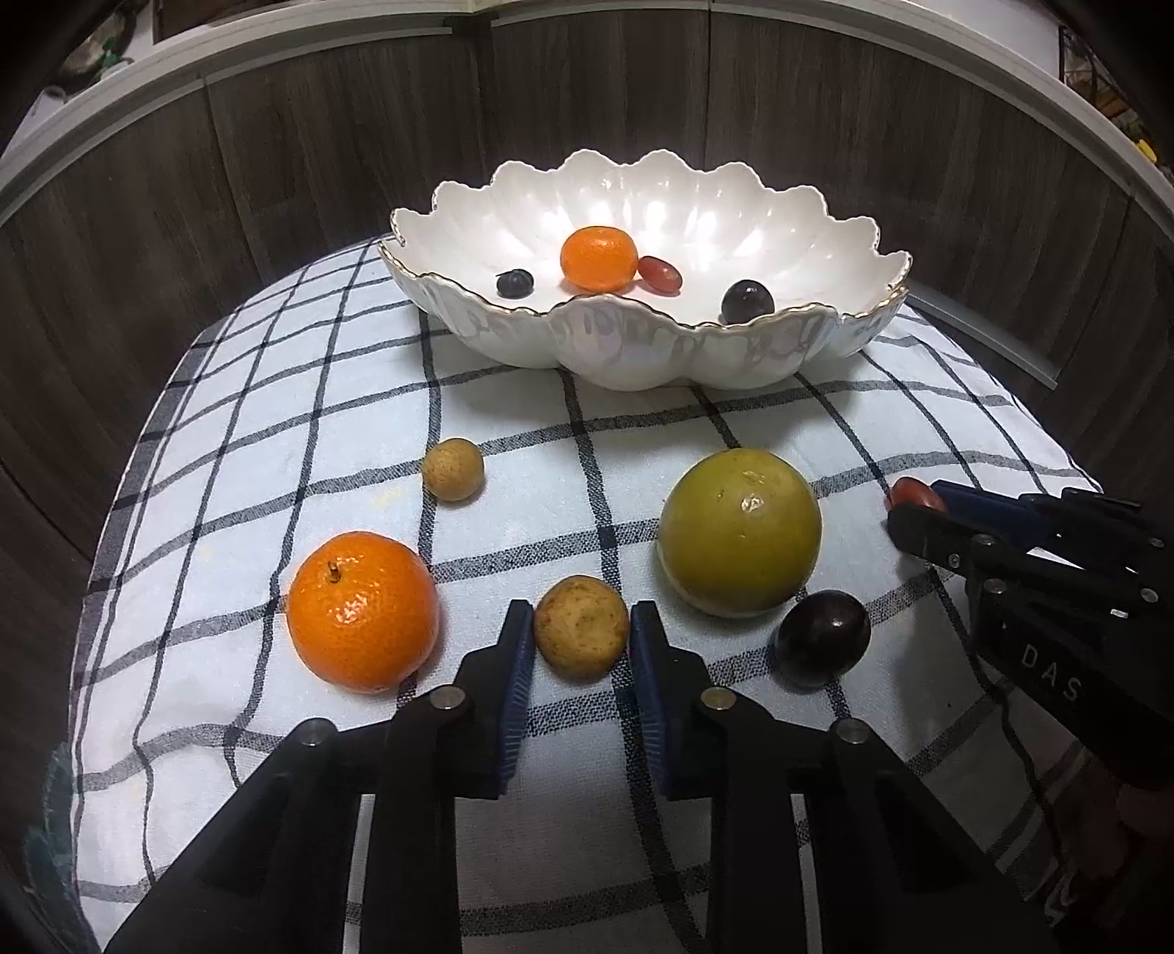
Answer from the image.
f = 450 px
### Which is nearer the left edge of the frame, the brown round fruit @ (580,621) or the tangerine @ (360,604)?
The tangerine

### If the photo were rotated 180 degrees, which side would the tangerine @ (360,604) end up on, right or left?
Right

